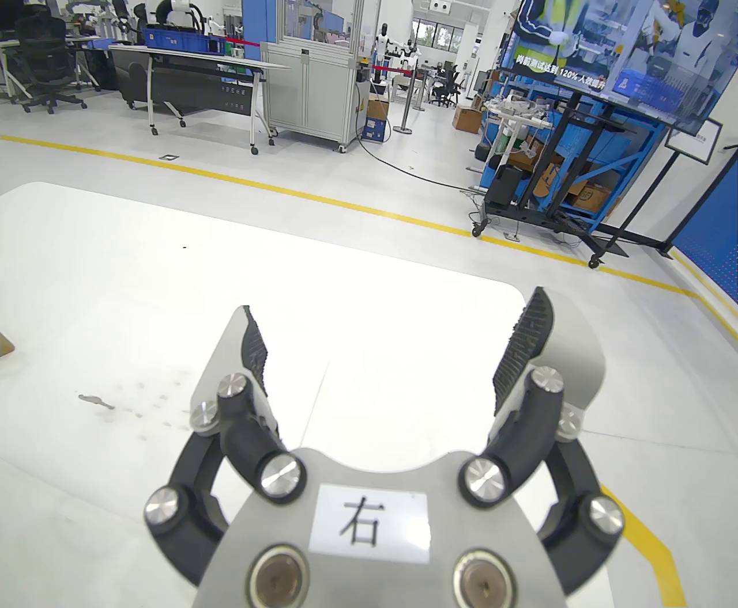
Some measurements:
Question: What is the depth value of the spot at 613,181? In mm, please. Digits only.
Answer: 2386

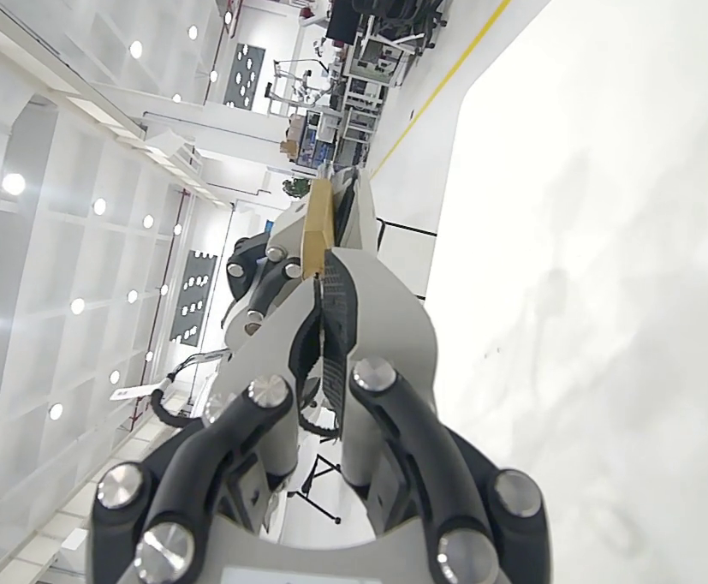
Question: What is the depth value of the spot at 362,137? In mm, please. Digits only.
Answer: 6557

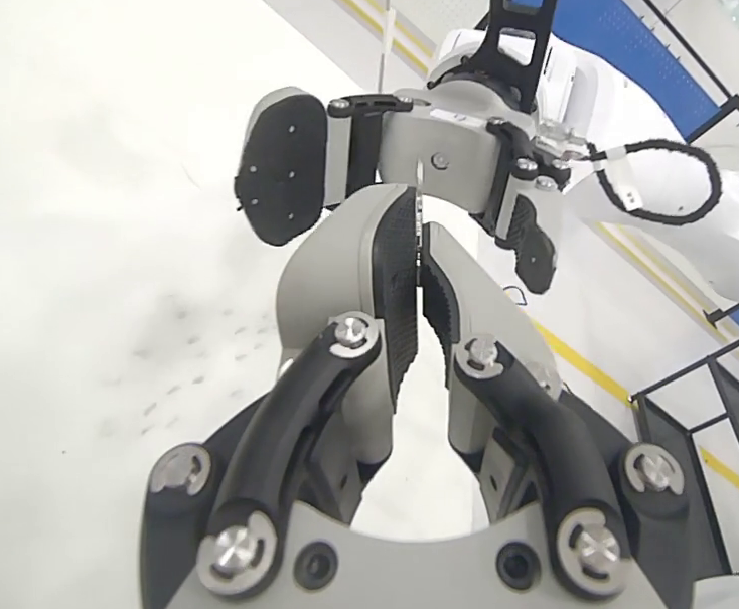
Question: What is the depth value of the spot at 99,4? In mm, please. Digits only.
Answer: 386

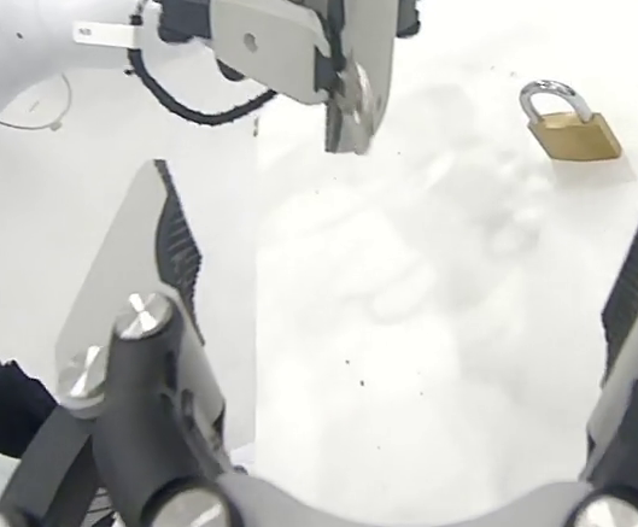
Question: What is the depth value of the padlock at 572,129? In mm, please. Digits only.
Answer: 293

